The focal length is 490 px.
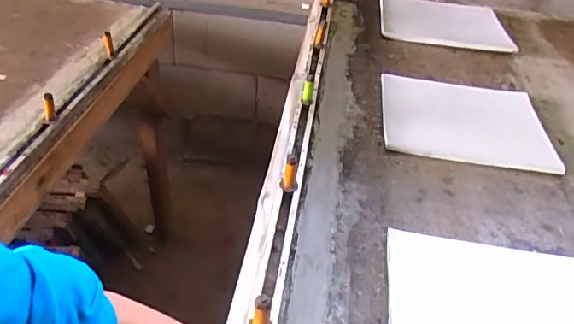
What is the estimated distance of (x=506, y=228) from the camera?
1.973ft

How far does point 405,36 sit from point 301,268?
0.64 meters

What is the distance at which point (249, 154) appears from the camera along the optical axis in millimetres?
1848

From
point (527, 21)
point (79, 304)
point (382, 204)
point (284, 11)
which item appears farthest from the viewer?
point (284, 11)

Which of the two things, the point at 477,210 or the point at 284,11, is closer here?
the point at 477,210

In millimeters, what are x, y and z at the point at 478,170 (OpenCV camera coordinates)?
(270, 12, 691)

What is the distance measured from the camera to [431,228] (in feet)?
1.92

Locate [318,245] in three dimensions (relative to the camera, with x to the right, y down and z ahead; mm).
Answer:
(35, 95, 557)

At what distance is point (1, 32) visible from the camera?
1008mm

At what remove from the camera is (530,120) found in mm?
778

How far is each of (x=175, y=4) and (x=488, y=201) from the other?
4.106 feet

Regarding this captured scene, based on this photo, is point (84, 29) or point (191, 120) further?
point (191, 120)

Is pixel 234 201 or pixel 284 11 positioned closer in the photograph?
pixel 284 11

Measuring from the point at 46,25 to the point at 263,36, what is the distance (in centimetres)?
72.8

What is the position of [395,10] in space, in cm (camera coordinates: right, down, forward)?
(23.3, -32.6, 105.8)

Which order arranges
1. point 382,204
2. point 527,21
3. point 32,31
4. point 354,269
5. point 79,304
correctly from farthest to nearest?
1. point 527,21
2. point 32,31
3. point 382,204
4. point 354,269
5. point 79,304

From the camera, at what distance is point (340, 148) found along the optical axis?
2.290 ft

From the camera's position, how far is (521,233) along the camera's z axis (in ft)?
1.96

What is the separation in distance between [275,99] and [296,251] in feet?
4.00

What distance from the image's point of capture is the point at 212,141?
6.033 ft

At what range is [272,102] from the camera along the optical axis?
1.73 m

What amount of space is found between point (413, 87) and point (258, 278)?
18.98 inches

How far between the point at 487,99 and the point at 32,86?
2.593 feet
